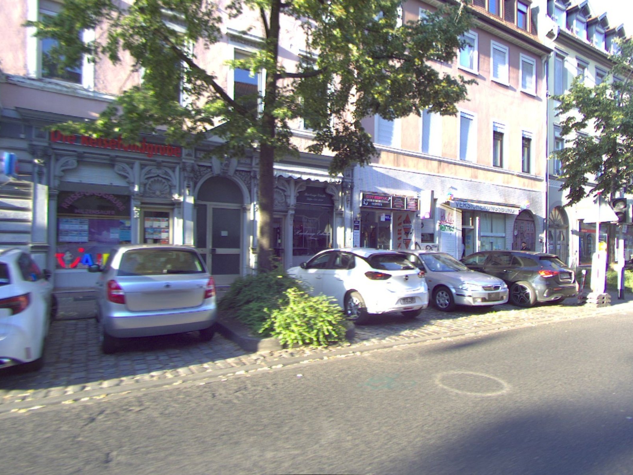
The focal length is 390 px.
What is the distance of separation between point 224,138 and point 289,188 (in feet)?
21.4

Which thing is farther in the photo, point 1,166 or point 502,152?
point 502,152

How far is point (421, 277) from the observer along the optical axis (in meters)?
8.16

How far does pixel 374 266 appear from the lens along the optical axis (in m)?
7.49

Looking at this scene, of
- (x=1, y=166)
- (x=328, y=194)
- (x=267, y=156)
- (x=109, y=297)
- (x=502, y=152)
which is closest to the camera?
(x=109, y=297)

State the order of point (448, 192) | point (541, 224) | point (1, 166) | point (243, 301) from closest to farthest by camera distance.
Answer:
1. point (243, 301)
2. point (1, 166)
3. point (448, 192)
4. point (541, 224)

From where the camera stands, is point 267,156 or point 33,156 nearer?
point 267,156

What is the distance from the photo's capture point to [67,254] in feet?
34.6

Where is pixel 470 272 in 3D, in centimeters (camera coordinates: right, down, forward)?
(371, 81, 933)

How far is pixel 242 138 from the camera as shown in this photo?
659cm

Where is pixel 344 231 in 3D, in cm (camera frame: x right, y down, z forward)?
(107, -22, 1462)

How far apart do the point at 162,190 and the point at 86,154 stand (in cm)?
208

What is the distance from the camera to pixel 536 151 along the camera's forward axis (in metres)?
21.3

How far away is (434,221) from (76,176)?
44.3 feet

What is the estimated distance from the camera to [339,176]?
564 inches

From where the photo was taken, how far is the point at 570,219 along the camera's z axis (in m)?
23.2

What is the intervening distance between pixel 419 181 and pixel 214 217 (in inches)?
349

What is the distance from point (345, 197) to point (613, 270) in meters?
10.5

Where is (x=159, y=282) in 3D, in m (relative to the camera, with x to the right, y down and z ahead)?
(-2.20, 0.60, 5.45)

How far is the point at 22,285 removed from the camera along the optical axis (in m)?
4.38

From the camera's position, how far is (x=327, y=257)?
8588 millimetres

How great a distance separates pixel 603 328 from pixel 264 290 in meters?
6.30
